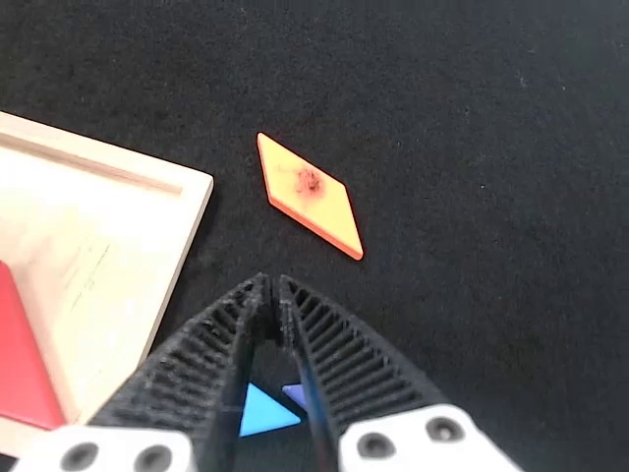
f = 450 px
### Does the spot at (430, 35) appear closer to the camera than the spot at (282, 203) in this picture? Yes or no?
No

### How much more remote from the camera is the spot at (192, 18) than the spot at (456, 450) (mm)?
About 173 millimetres

### How far apart are the spot at (235, 204) and the spot at (465, 290) in real space, point to point (mm)?
About 112 millimetres

